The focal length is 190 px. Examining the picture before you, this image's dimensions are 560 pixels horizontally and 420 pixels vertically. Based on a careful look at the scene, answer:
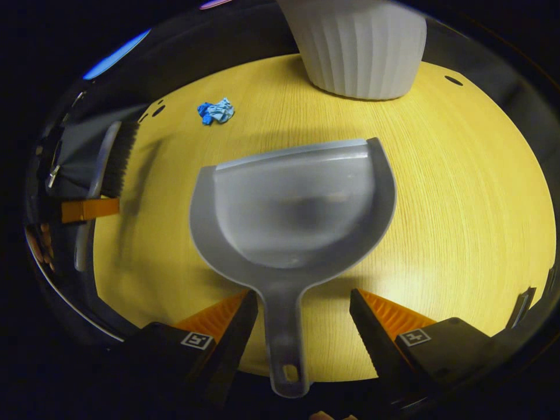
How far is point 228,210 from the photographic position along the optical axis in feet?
0.642

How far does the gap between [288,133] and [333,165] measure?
0.265ft

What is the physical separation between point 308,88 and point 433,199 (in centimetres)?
25.4

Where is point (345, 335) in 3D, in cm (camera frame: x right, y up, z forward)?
(5.7, -13.3, 12.8)

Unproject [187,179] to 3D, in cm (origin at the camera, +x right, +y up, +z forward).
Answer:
(-13.1, 4.8, 23.7)

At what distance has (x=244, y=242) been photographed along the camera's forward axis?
182mm

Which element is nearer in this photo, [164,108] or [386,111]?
[386,111]

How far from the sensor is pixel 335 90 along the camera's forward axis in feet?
0.664

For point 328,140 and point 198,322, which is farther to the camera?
point 328,140

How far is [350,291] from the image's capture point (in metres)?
0.141

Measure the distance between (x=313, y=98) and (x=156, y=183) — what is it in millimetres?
289

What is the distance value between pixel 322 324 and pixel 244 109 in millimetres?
337

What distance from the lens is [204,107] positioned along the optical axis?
0.799 ft

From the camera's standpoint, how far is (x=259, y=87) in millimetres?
266

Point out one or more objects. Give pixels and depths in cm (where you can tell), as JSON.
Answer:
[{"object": "trash", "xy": [215, 111], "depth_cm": 23.0}, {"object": "bin", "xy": [359, 50]}, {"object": "dustpan", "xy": [291, 204], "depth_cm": 17.9}]

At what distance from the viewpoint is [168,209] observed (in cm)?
23.1

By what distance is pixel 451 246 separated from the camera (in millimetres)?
121
